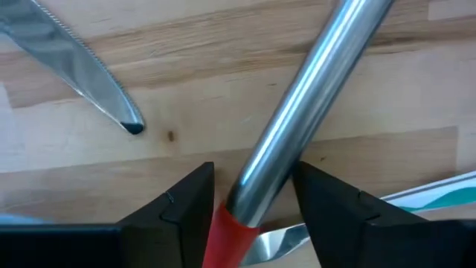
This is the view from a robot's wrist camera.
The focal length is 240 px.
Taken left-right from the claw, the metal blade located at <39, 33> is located 3.7 in left.
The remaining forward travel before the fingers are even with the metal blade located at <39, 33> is 0.6 in.
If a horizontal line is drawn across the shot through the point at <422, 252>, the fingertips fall above it.
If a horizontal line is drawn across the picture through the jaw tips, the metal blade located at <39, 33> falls above it.
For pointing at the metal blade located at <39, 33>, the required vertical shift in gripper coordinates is up.
